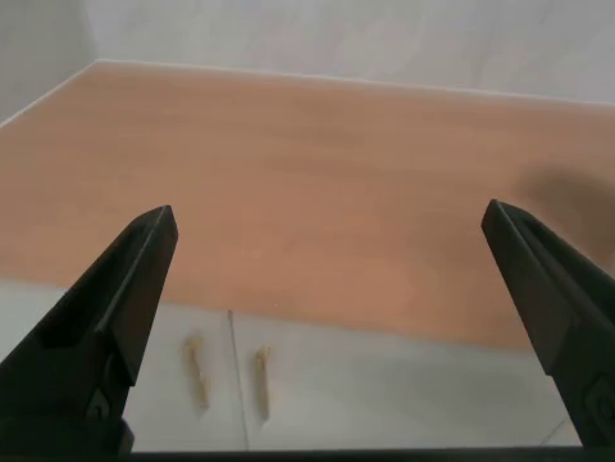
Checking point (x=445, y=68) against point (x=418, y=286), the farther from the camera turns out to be point (x=445, y=68).
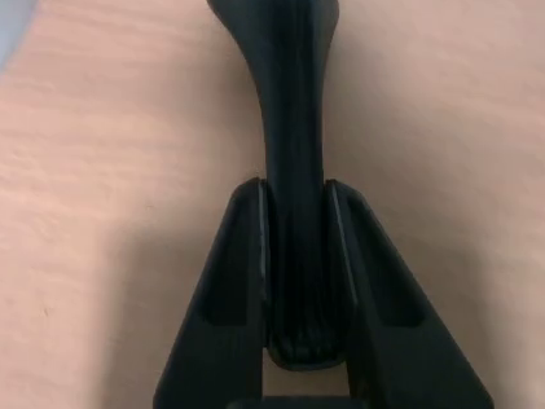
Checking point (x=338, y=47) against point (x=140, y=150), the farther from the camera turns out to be point (x=338, y=47).
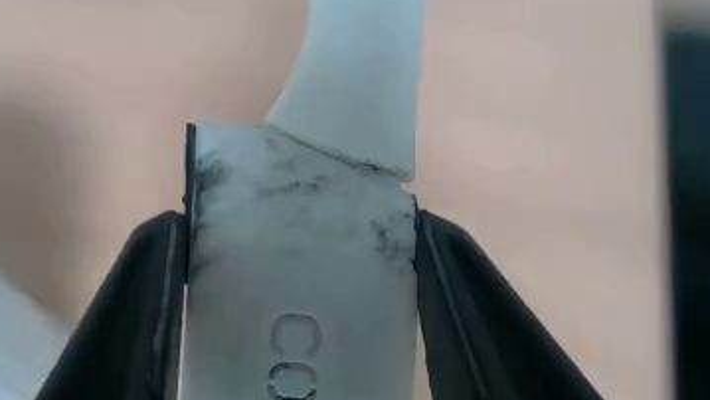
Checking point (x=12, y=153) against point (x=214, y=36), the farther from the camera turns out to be point (x=214, y=36).
